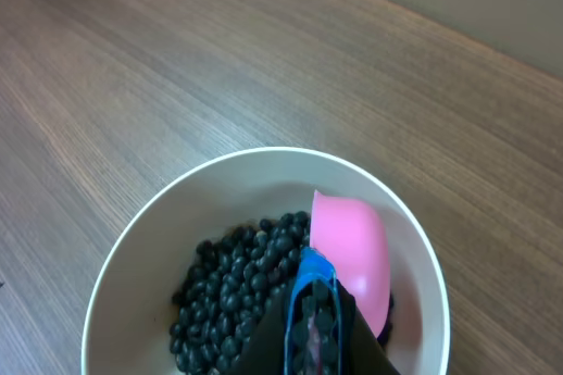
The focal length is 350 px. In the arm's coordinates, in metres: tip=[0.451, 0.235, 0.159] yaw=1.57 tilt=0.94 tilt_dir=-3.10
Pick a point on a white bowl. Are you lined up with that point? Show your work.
White bowl: at (259, 183)
Going straight down, the gripper lands at: (314, 308)
Offset right in the picture ≈ -0.040 m
Offset up in the picture ≈ 0.088 m
Picture right, in the arm's axes = (cos(yaw), sin(yaw)) = (cos(1.57), sin(1.57)) = (0.001, 1.000)
Picture up, in the arm's axes = (-sin(yaw), cos(yaw)) = (-1.000, 0.001)
Move = offset right × picture right + offset up × picture up = -0.040 × (0.001, 1.000) + 0.088 × (-1.000, 0.001) = (-0.088, -0.040) m
New position = tip + move = (0.451, 0.235) + (-0.088, -0.040) = (0.363, 0.195) m
Length of the move = √((-0.088)² + (-0.040)²) = 0.097 m
Lined up (within 0.02 m)? 0.097 ≥ 0.02, so no
